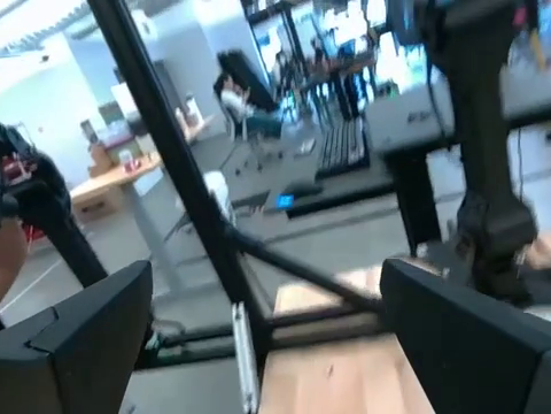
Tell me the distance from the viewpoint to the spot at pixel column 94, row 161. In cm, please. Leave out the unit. 262.8
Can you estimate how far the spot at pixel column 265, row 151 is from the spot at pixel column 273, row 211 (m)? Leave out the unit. 3.802
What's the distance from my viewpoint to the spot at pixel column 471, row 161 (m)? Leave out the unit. 0.483
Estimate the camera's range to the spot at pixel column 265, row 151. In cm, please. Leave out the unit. 476.9
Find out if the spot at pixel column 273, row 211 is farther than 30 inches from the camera Yes
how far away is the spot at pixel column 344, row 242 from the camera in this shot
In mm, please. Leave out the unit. 2507
